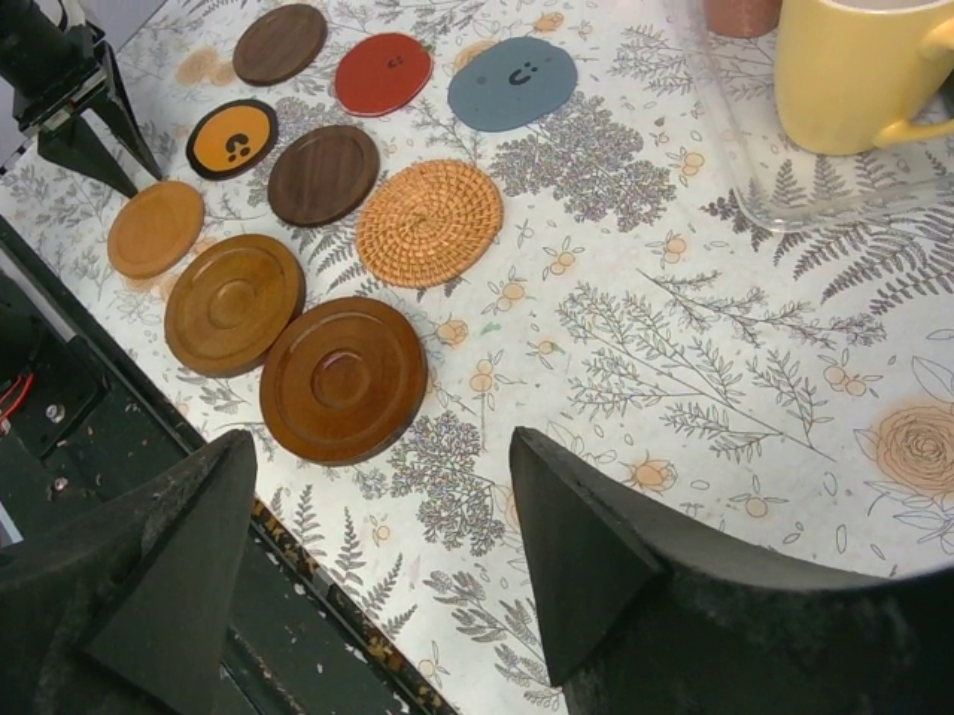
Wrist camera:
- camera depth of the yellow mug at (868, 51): 0.280 meters
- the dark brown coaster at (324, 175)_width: 0.088 meters
